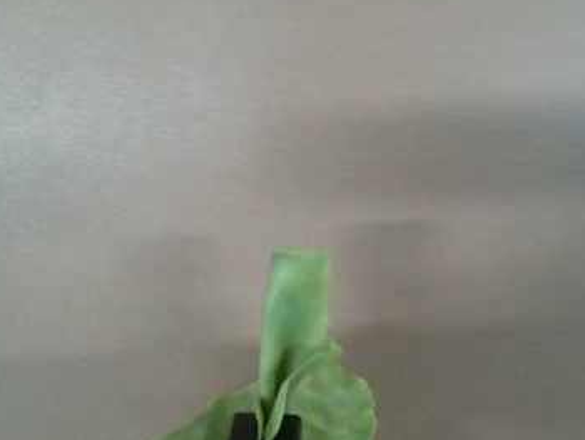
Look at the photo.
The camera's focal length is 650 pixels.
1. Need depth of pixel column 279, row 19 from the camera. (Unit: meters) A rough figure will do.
about 0.21 m
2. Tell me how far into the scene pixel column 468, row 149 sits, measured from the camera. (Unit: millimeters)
about 217 mm
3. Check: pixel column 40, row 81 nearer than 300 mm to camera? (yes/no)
yes
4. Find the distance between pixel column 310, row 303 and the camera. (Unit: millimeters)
about 181 mm
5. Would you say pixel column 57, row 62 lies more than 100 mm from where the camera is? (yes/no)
yes
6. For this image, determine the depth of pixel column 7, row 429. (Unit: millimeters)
about 231 mm
